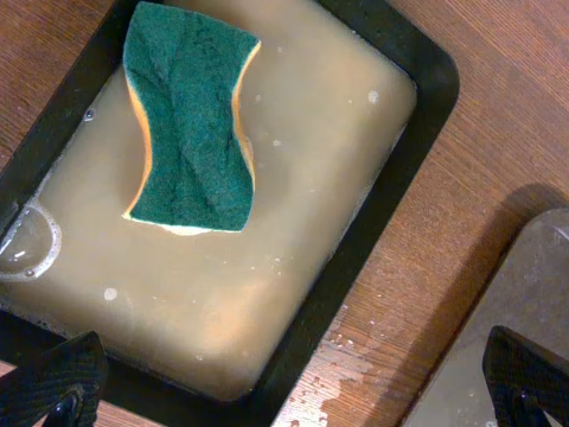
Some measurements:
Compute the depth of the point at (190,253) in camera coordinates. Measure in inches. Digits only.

9.5

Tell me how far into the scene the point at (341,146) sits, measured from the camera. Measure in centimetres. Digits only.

26.0

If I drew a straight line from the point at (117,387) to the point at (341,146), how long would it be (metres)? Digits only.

0.200

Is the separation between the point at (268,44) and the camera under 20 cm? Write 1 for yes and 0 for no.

0

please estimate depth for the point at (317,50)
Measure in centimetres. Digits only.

25.2

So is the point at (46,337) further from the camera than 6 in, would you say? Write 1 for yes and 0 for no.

1

